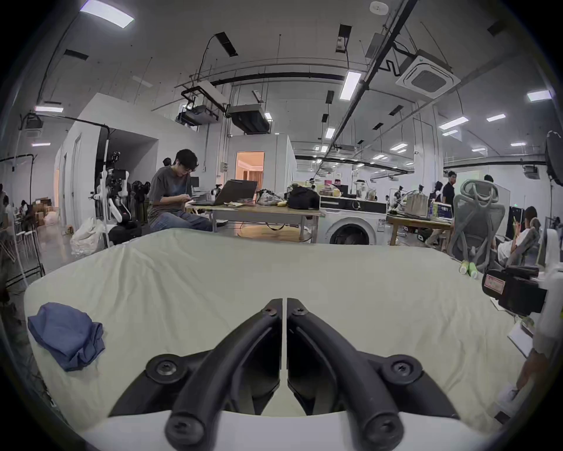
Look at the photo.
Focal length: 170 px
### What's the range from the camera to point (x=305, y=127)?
It's about 718.2cm away.

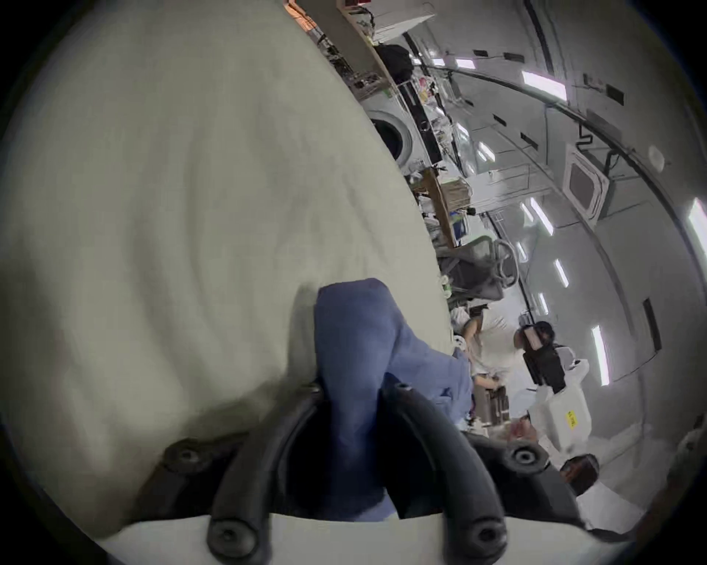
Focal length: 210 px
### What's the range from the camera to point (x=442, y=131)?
It's about 106.6cm away.

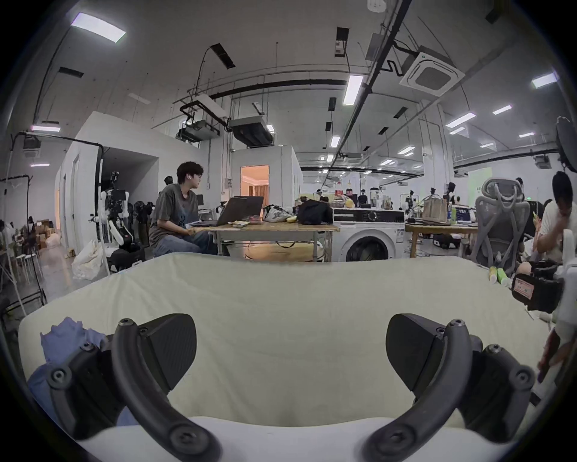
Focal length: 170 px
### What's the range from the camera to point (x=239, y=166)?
It's about 600.0cm away.

